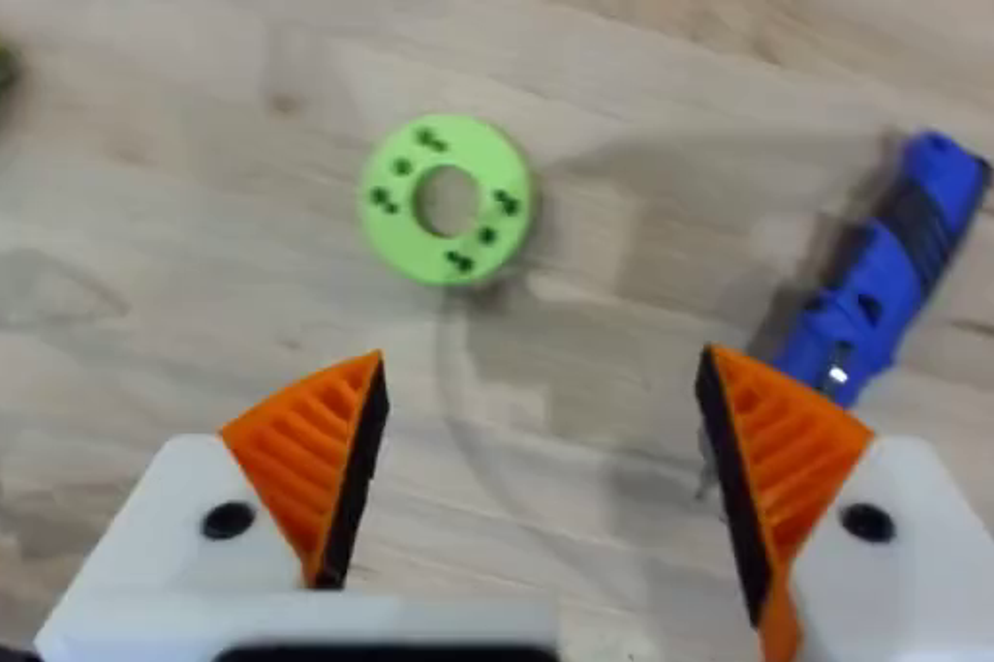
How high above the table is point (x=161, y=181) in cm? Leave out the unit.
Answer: 0.0
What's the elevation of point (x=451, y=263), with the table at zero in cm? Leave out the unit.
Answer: 2.0
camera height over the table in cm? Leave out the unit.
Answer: 39.2
